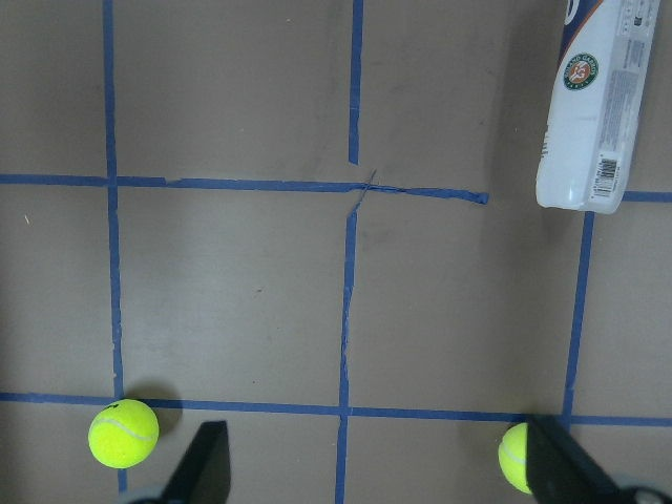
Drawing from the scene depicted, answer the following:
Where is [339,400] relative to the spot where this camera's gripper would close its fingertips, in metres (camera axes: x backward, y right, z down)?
(-0.366, -0.010, 0.102)

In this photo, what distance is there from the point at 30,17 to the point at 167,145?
179 millimetres

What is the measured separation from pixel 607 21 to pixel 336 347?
15.17 inches

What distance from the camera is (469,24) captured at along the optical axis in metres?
0.468

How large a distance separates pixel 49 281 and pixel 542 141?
1.732 ft

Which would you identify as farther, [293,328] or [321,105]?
[293,328]

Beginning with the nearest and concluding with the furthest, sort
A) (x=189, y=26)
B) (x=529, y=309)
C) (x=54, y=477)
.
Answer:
(x=189, y=26) → (x=529, y=309) → (x=54, y=477)

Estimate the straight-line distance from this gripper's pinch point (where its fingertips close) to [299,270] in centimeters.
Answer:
35.3

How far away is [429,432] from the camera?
1.732 ft

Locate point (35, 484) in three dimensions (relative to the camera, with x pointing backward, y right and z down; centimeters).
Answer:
(-55.3, -34.6, 26.6)

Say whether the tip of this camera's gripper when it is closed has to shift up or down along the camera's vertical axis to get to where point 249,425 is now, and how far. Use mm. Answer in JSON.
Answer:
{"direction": "down", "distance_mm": 132}

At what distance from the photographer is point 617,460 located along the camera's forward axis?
1.725ft

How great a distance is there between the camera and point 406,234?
0.499 metres

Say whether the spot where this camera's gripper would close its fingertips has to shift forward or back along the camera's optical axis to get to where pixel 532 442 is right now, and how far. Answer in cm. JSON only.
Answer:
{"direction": "back", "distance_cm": 1.9}

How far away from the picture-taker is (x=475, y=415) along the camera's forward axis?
523 millimetres

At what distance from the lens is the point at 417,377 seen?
520 mm

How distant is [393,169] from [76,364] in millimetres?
400

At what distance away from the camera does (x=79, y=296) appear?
518 mm

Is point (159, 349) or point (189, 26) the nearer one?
point (189, 26)

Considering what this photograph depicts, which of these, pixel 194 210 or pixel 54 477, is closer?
pixel 194 210

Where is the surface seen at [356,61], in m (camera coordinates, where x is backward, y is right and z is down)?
(-0.476, 0.018, -0.186)

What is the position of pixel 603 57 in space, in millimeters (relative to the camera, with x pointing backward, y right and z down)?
(-404, 220, -162)

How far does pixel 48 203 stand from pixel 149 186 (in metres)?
0.108

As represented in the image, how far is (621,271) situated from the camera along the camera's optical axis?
49.9 centimetres

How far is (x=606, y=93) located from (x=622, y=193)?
87mm

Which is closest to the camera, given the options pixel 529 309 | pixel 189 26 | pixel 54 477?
pixel 189 26

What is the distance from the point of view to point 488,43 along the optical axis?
1.544 feet
